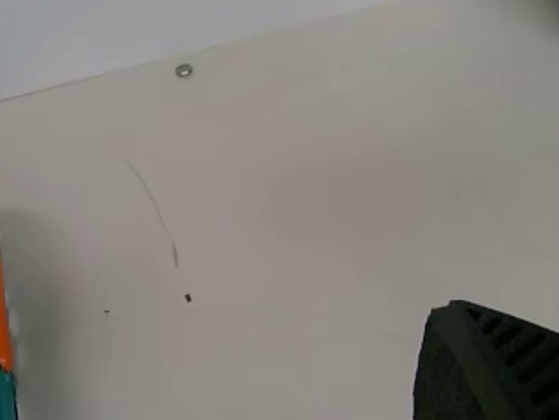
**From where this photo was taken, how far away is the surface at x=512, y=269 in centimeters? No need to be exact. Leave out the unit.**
48

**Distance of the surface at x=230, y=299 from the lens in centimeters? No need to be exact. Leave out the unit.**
47

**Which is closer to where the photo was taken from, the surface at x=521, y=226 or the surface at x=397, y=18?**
surface at x=521, y=226

